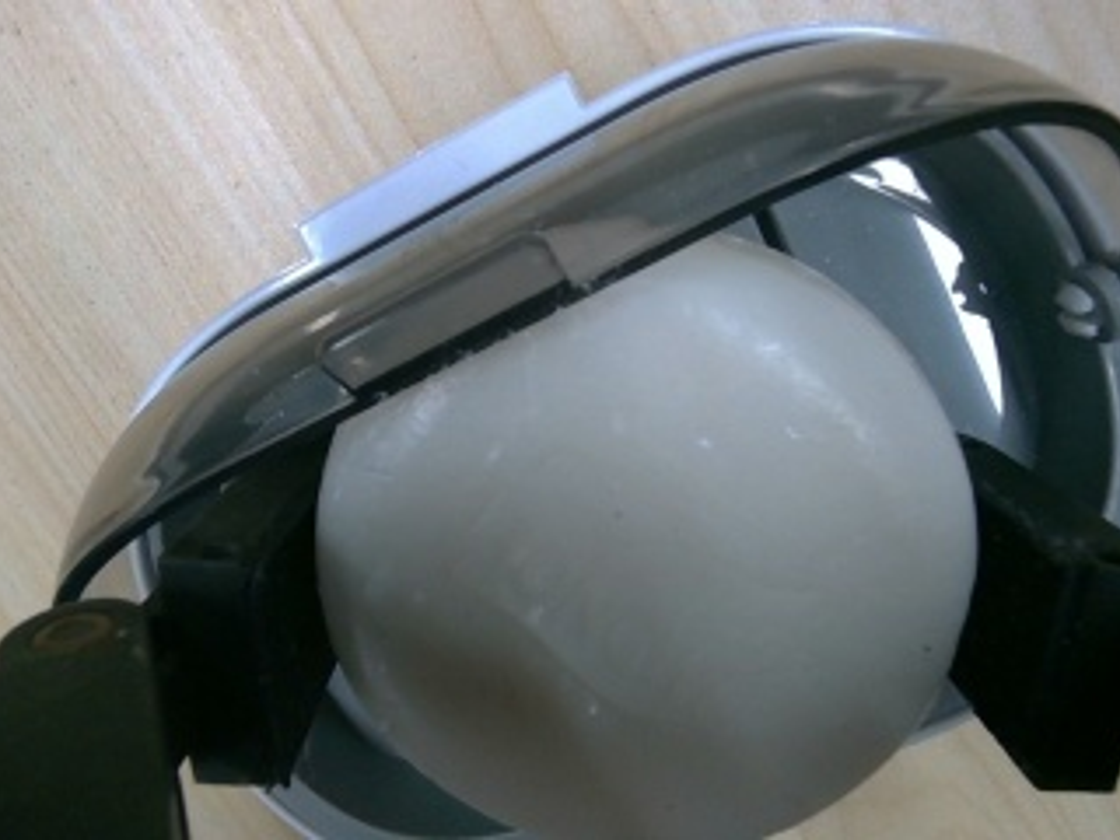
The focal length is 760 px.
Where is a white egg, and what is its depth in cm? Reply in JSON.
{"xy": [649, 519], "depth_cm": 6.9}
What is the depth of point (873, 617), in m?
0.072
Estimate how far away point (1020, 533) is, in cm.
7.3
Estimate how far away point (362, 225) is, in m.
0.130
